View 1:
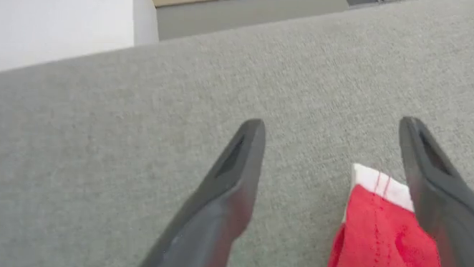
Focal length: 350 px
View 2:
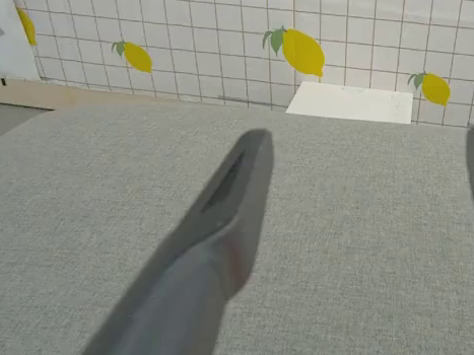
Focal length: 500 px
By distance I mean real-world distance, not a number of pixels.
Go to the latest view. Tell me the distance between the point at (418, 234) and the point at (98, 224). 19.4cm.
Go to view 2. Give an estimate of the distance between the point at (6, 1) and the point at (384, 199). 97.0cm.
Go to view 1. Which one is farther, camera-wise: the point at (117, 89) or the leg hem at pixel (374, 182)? The point at (117, 89).
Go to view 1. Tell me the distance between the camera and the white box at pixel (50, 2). 55.4cm.
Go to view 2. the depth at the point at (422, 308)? 24.6cm.
